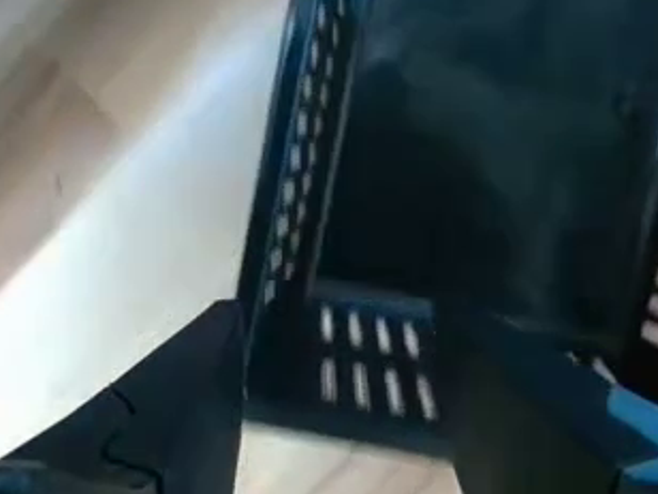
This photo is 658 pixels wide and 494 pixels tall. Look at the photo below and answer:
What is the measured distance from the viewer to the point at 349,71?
17.2cm

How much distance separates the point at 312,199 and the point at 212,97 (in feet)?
0.122

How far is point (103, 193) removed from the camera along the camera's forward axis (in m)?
0.175

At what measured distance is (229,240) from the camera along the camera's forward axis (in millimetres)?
179

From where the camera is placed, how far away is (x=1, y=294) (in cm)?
17.8

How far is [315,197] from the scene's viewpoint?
0.557ft

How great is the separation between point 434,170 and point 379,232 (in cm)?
2.1

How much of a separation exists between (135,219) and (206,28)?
52mm

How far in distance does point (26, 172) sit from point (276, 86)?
0.288 ft

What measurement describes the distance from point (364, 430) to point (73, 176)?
0.318 feet

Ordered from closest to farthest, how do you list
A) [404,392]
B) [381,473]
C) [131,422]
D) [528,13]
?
[131,422]
[404,392]
[528,13]
[381,473]

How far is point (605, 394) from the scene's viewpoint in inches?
3.09

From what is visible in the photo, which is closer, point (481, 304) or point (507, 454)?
point (507, 454)

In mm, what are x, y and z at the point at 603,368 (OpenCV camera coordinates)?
(66, 29, 175)

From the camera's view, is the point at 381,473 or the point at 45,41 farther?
the point at 381,473

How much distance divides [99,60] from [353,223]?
77 mm

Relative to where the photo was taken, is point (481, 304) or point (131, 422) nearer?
point (131, 422)

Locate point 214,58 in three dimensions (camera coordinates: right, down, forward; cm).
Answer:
(-2.9, -4.7, 17.0)

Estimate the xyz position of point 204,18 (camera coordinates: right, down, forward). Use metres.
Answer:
(-0.031, -0.057, 0.168)

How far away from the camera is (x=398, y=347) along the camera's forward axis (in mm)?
167

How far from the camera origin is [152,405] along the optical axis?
0.070 m

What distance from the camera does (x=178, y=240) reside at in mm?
178

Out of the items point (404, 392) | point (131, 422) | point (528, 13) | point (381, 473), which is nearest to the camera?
point (131, 422)
